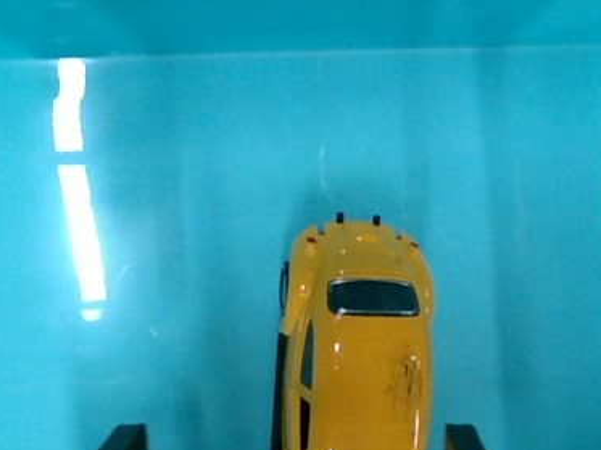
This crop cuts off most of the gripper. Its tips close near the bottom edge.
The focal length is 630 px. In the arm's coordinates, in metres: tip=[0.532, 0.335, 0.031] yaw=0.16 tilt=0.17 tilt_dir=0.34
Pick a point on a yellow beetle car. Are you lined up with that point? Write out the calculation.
Yellow beetle car: at (356, 292)
Where the gripper would land: (296, 446)
Gap right in the picture ≈ 0.017 m
Gap up in the picture ≈ 0.040 m
Picture right, in the arm's axes = (cos(yaw), sin(yaw)) = (cos(0.16), sin(0.16)) = (0.987, 0.159)
Picture up, in the arm's axes = (-sin(yaw), cos(yaw)) = (-0.159, 0.987)
Move = gap right × picture right + gap up × picture up = 0.017 × (0.987, 0.159) + 0.040 × (-0.159, 0.987) = (0.010, 0.042) m
Target = tip + move = (0.532, 0.335) + (0.010, 0.042) = (0.542, 0.377) m
Distance to move = √(0.010² + 0.042²) = 0.043 m
Lined up (within 0.02 m)? 0.043 ≥ 0.02, so no
